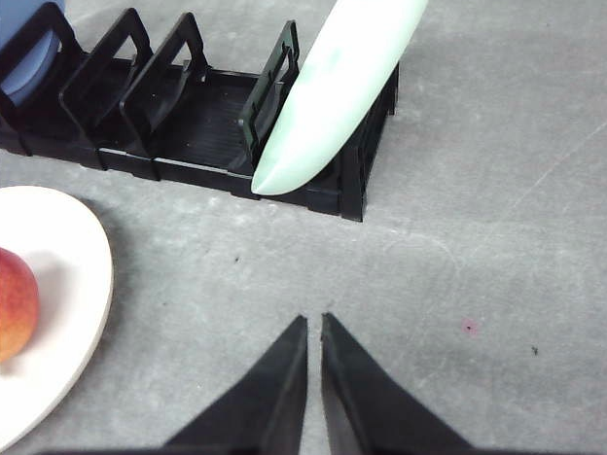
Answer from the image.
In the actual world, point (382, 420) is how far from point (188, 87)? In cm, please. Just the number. 35.8
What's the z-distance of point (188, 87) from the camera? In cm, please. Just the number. 37.8
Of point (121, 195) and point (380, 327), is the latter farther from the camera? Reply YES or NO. NO
